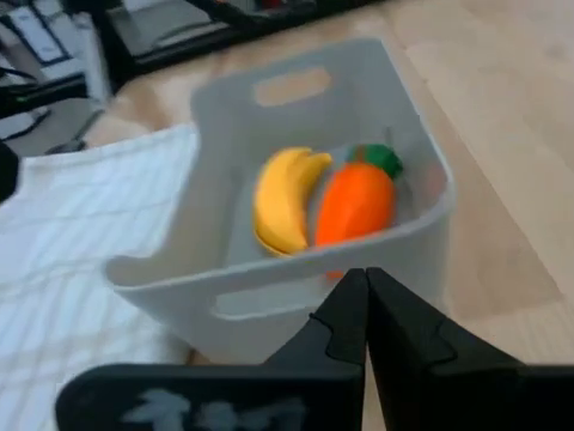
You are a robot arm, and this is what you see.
**is it lined up with the banana within 0.01 m or not**
No.

**Ignoring left-right and up-down, how far ahead of the fingers along the approach axis is the banana, in meters? No need to be exact. Just the number.**
0.16

